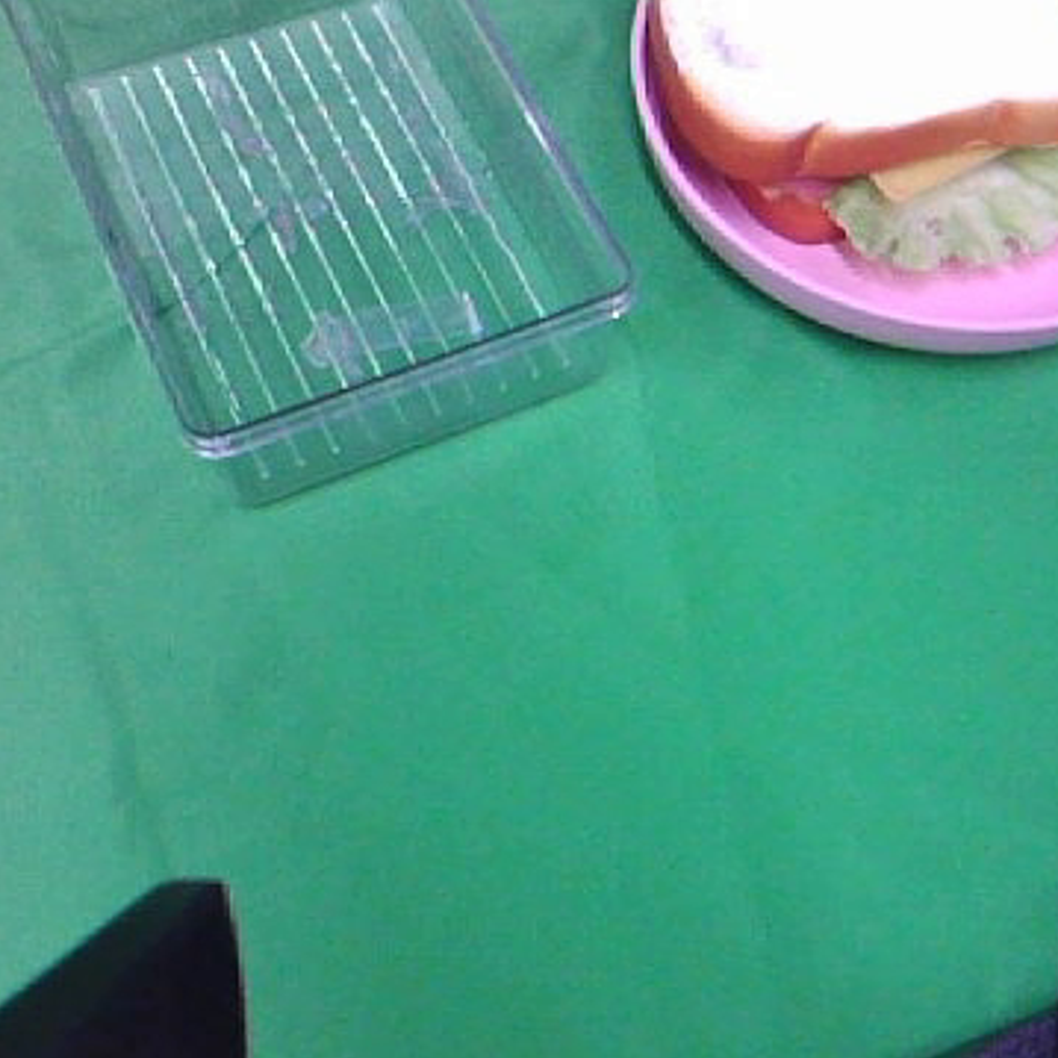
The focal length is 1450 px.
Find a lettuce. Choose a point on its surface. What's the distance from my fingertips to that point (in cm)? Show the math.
Where the fingertips would meet: pixel (647, 974), depth ≈ 12.1 cm
Lettuce: pixel (1024, 198), depth ≈ 47.0 cm
Ahead = object depth − fingertip depth = 47.0 − 12.1 = 34.9 cm
Right of the fingertips ≈ 12.1 cm
Down from the fingertips ≈ -15.8 cm
Total distance = √(ahead² + right² + down²) = √(34.9² + 12.1² + (-15.8)²) = 40.2 cm
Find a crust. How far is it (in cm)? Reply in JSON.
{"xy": [761, 157], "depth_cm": 44.3}
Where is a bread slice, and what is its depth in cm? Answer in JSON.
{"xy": [803, 60], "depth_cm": 44.4}
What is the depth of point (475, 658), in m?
0.41
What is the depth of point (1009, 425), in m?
0.46
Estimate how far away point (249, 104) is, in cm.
48.5
